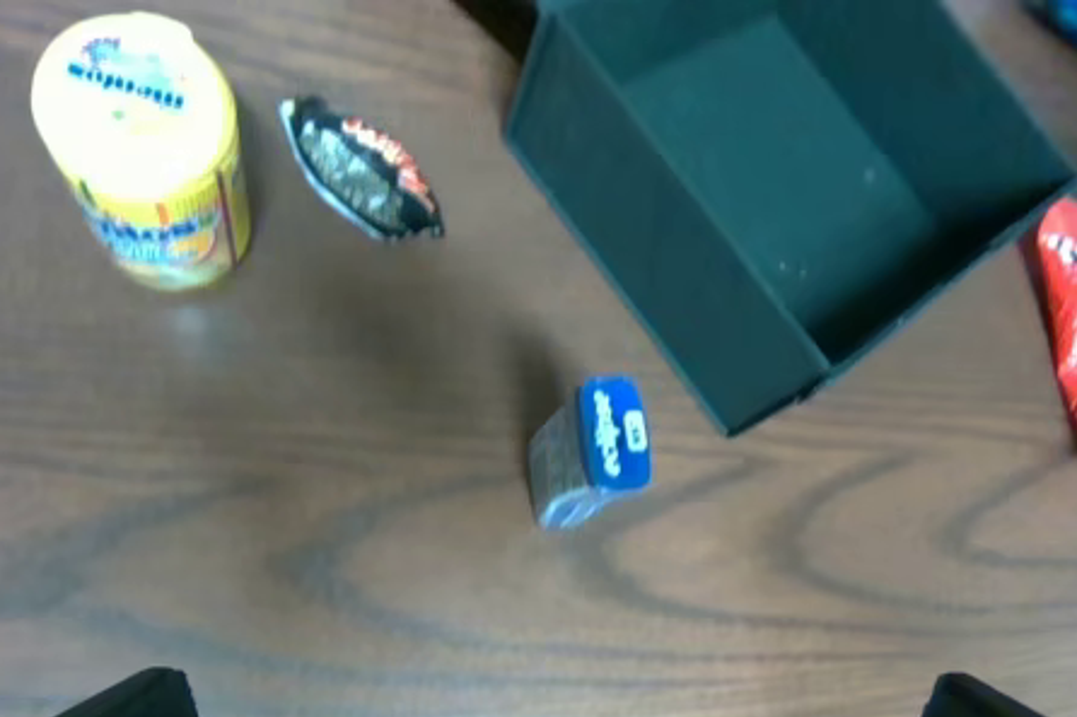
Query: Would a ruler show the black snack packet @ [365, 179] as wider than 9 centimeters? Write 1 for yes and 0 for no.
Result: 0
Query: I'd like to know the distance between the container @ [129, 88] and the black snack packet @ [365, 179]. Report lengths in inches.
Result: approx. 4.4 inches
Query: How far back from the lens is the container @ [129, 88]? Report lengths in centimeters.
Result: approx. 23.0 centimeters
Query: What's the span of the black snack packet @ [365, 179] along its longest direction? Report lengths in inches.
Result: approx. 3.1 inches
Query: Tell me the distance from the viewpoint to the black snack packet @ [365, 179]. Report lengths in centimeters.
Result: approx. 33.2 centimeters
